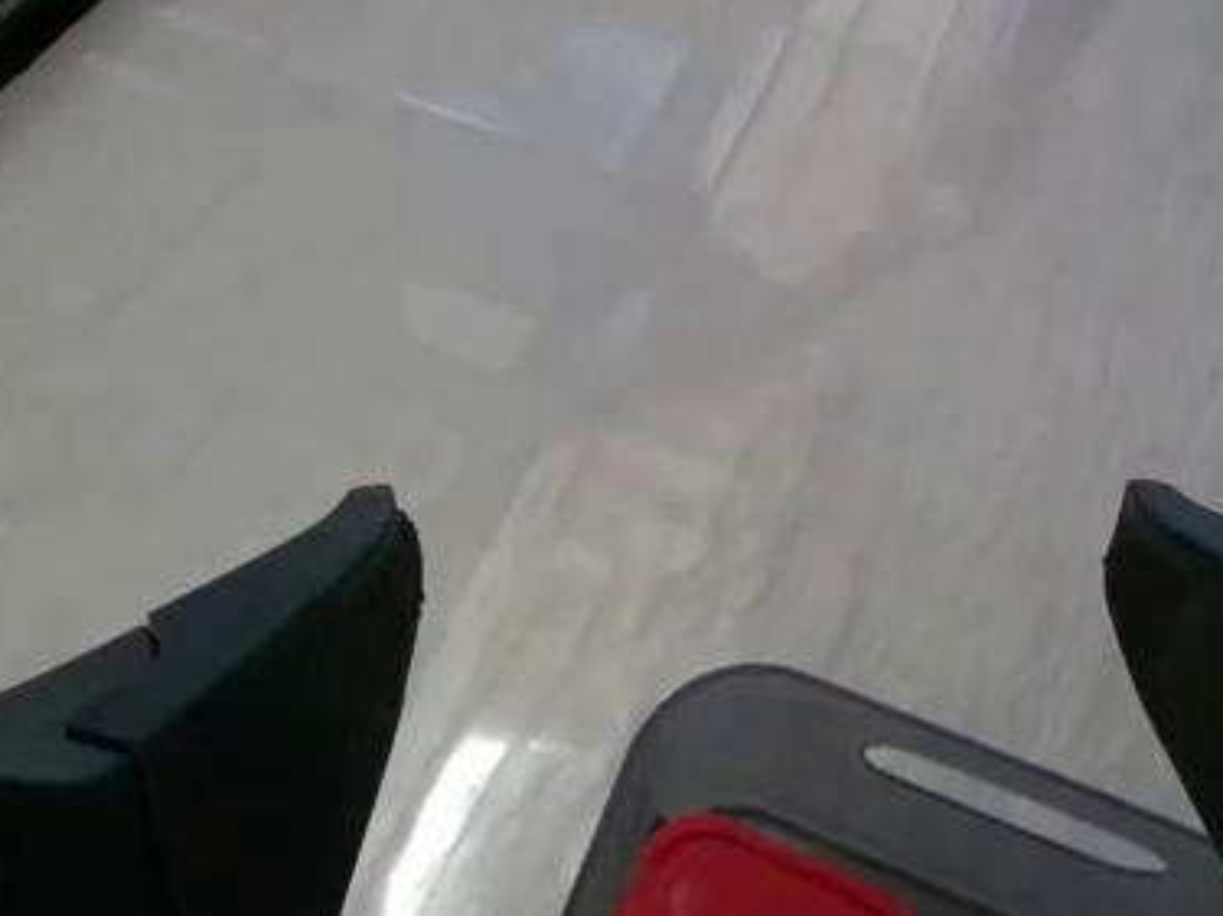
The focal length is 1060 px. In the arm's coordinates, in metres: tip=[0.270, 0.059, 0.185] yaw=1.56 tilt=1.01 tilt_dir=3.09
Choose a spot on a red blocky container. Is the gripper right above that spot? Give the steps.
Red blocky container: pixel (735, 881)
Going straight down, the gripper lands at: (697, 808)
Error right in the image ≈ 0.006 m
Error up in the image ≈ -0.012 m
Image right, in the arm's axes = (cos(yaw), sin(yaw)) = (cos(1.56), sin(1.56)) = (0.011, 1.000)
Image up, in the arm's axes = (-sin(yaw), cos(yaw)) = (-1.000, 0.011)
Move = error right · image right + error up · image up = 0.006 · (0.011, 1.000) + (-0.012) · (-1.000, 0.011) = (0.012, 0.006) m
New position = tip + move = (0.270, 0.059) + (0.012, 0.006) = (0.282, 0.065) m
Length of the move = √(0.012² + 0.006²) = 0.013 m
Lined up (within 0.02 m)? 0.013 < 0.02, so yes
